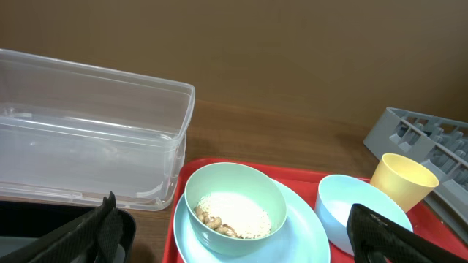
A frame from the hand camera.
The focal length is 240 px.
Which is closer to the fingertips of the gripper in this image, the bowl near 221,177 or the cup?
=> the bowl
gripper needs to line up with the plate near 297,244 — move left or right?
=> right
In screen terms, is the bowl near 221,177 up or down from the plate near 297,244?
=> up
